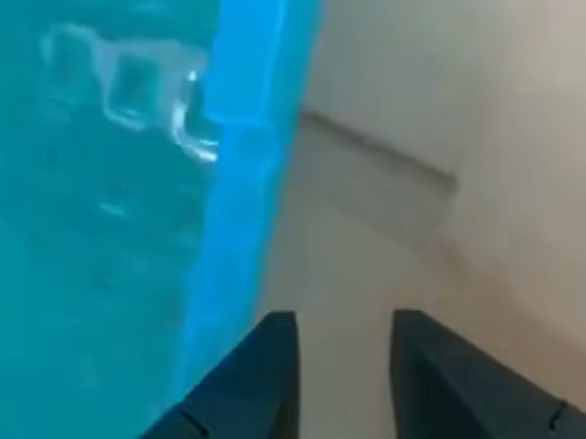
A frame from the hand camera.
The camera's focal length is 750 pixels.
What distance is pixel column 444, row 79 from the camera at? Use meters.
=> 0.108 m
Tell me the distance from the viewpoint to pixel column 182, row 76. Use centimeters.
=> 12.5 cm
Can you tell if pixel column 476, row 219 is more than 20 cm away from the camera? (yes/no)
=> no
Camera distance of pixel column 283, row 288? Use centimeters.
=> 12.3 cm
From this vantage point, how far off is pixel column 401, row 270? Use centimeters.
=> 11.3 cm
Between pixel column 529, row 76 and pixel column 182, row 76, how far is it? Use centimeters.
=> 5.6 cm
